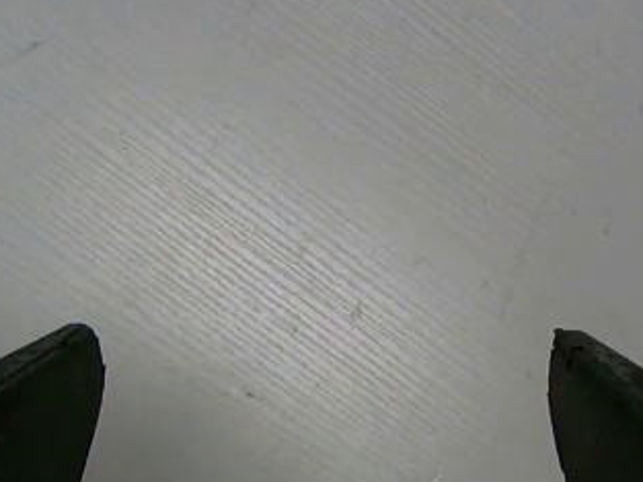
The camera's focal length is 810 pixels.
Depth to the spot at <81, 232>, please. 0.291 m
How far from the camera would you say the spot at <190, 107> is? 0.307 m
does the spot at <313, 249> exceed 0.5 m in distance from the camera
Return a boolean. false
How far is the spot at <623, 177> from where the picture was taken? 0.354 m
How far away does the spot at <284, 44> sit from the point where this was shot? 0.319 m
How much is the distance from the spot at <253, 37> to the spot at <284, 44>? 0.012 m
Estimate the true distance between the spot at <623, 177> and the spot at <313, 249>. 0.147 m
